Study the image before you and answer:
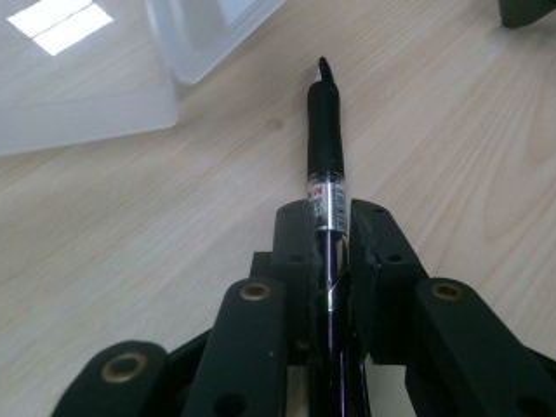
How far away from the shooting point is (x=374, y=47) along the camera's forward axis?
0.534 feet

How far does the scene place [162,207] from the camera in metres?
0.119

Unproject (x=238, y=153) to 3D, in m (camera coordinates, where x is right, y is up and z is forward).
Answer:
(-0.013, 0.019, 0.130)

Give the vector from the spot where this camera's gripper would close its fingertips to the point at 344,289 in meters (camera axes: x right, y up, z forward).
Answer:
(0.002, -0.012, -0.023)

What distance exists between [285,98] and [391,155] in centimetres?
4.5

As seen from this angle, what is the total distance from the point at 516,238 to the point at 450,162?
3.5cm

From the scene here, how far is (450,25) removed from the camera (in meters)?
0.176

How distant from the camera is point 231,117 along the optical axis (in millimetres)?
137

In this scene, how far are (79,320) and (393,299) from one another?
0.082 meters

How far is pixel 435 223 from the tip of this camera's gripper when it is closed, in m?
0.042

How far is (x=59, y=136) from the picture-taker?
0.390 ft

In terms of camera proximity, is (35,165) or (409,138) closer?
(35,165)

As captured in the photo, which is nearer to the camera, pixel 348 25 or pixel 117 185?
pixel 117 185

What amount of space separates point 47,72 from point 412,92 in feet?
0.452

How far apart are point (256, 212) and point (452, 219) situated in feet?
0.223

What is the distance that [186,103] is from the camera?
13.7 cm

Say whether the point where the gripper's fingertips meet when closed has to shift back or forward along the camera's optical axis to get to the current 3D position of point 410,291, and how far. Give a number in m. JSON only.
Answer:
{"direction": "back", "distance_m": 0.041}

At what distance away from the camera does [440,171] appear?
0.137 meters

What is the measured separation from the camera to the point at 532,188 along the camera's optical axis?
138 millimetres

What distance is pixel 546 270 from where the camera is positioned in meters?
0.123

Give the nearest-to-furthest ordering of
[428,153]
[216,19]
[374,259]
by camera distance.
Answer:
[374,259], [216,19], [428,153]

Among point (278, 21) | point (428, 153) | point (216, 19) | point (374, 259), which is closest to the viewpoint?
point (374, 259)

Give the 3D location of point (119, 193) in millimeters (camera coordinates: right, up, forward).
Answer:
(-49, 5, 119)

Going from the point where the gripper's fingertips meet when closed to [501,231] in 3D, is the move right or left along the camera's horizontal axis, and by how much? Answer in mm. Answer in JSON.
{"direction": "right", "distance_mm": 64}

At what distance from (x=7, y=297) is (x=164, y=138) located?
64 millimetres

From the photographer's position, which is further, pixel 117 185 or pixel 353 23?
pixel 353 23

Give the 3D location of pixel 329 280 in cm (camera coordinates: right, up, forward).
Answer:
(1.2, -1.7, 9.1)
